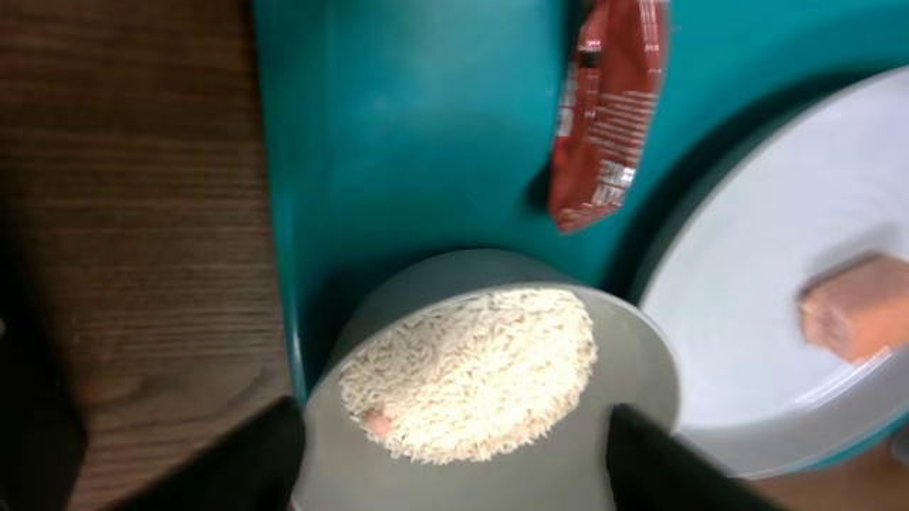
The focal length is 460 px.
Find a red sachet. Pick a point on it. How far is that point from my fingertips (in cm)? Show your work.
Where the fingertips would meet: at (451, 419), depth: about 9.5 cm
Red sachet: at (614, 80), depth: about 12.4 cm
Forward = object depth - fingertip depth = 12.4 - 9.5 = 2.9 cm
Right of the fingertips: about 4.4 cm
Down from the fingertips: about -8.1 cm
Straight-line distance = sqrt(forward^2 + right^2 + down^2) = sqrt(2.9^2 + 4.4^2 + (-8.1)^2) = 9.7 cm
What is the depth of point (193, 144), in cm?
13.0
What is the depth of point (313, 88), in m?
0.124
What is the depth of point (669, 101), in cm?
14.8
